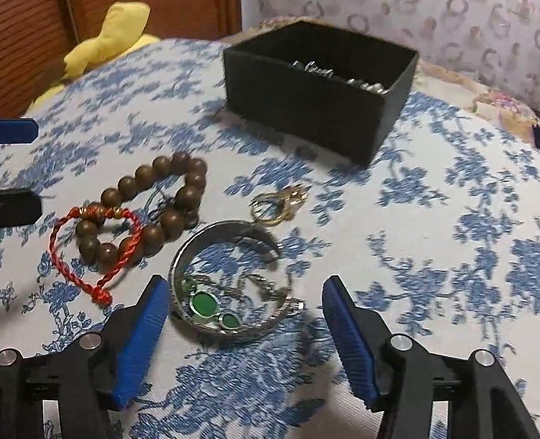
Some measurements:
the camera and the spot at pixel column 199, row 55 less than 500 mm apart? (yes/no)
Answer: yes
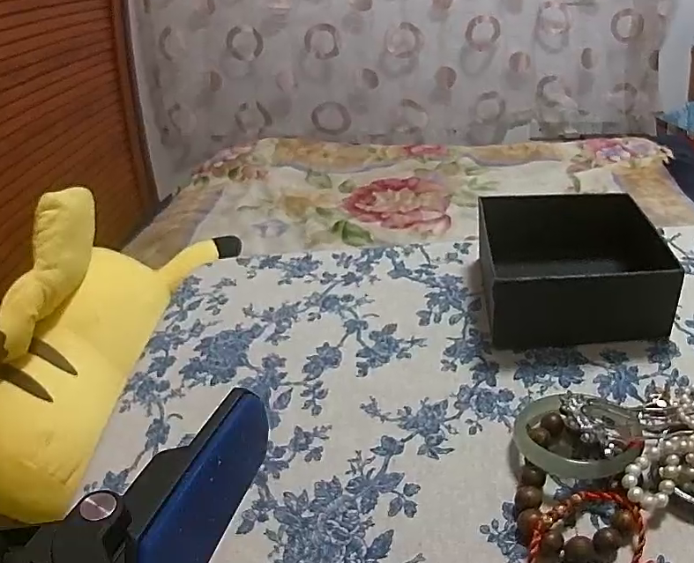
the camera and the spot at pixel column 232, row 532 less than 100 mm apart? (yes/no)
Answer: no
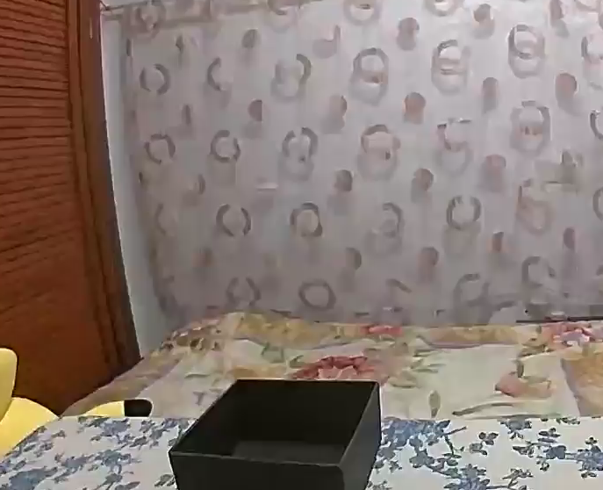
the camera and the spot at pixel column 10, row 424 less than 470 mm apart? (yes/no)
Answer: no
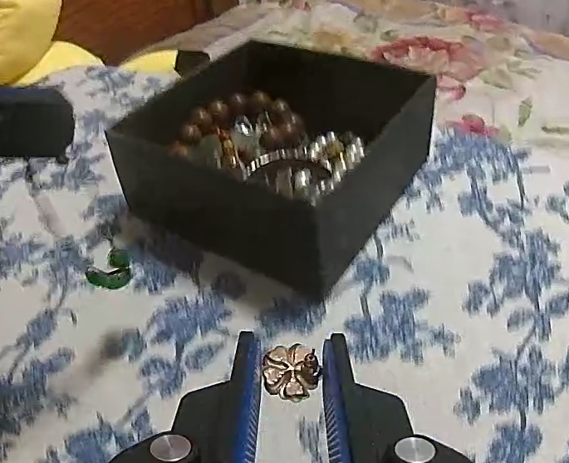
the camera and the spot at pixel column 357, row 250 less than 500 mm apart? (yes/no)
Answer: yes
